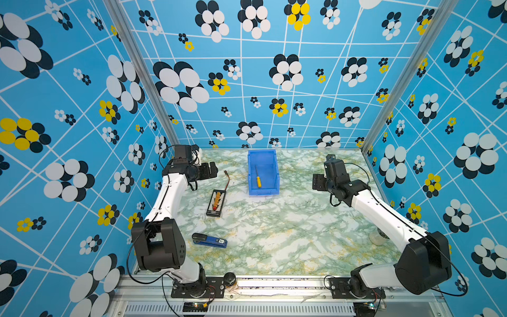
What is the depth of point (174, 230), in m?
0.448
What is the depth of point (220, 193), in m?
1.001
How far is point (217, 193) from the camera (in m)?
0.998
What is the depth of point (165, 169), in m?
0.607
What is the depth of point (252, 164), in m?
1.140
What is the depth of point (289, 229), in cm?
89.8
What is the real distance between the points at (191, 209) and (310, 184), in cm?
63.6
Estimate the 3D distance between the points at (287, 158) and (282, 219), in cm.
39.2
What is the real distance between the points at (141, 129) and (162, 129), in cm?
20.1
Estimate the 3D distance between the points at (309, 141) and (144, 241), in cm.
103.8
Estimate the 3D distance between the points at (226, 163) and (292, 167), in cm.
38.8
